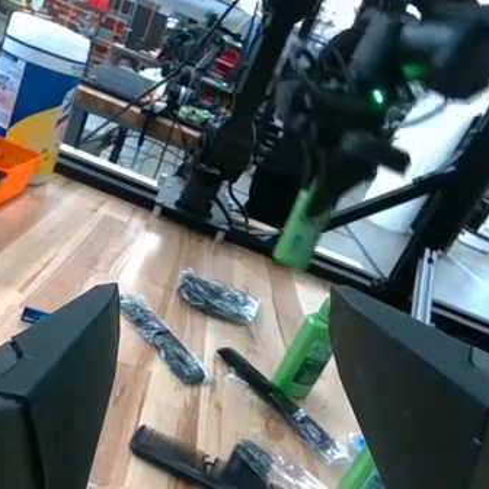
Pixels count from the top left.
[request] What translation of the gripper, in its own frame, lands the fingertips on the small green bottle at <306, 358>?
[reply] Right by 100 millimetres, down by 194 millimetres, forward by 259 millimetres
